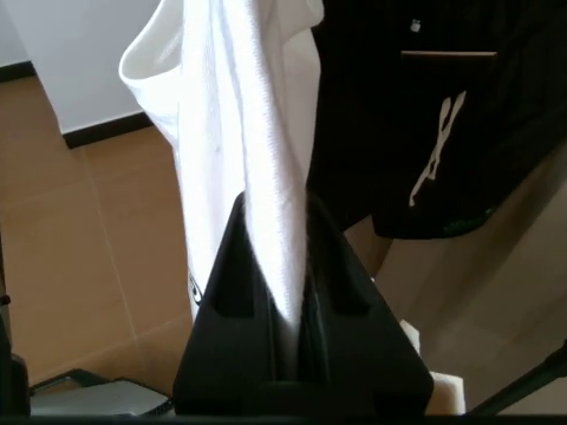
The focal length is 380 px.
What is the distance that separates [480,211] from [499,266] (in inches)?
8.31

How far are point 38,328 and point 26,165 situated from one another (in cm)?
82.9

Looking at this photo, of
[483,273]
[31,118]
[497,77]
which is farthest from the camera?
[31,118]

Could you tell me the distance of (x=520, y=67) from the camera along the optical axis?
0.491 meters

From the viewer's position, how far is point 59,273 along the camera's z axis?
1282 millimetres

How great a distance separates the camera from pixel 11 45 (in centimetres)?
182.0

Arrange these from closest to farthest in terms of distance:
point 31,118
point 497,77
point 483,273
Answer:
point 497,77
point 483,273
point 31,118

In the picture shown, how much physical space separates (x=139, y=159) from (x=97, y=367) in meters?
0.919

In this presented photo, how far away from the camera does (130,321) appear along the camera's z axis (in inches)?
47.19

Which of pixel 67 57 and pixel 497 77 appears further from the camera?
pixel 67 57

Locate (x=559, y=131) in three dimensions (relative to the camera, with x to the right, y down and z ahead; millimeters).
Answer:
(368, -108, 535)

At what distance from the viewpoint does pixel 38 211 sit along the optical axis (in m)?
1.444

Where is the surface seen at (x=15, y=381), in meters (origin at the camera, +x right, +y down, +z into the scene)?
(-0.282, 0.179, 0.371)

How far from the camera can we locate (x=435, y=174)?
0.587 m

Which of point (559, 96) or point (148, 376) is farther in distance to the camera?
point (148, 376)

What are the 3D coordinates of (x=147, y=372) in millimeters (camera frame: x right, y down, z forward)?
(-411, 483, 1104)

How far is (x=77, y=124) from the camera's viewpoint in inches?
65.01

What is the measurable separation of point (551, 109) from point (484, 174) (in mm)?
111

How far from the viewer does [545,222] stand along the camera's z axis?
669 mm

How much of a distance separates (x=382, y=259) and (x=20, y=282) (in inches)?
47.96

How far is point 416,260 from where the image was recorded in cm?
102.1

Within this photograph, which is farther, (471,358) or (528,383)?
(471,358)

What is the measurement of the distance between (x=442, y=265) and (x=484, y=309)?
5.08 inches
